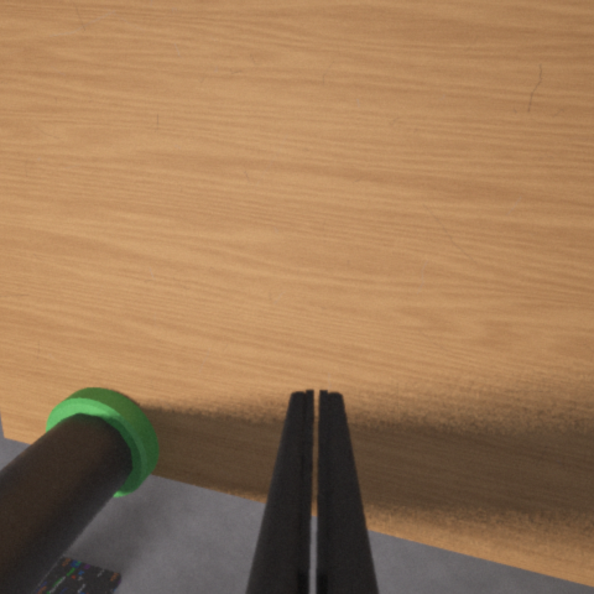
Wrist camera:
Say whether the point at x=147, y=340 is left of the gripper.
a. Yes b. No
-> a
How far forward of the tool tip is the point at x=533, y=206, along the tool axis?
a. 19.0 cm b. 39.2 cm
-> a
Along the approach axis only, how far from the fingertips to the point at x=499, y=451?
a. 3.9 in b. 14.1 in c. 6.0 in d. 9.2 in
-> c
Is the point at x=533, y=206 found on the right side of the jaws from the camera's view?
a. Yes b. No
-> a
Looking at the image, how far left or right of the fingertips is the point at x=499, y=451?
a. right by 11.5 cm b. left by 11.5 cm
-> a
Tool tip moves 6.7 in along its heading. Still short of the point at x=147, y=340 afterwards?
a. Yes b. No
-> a
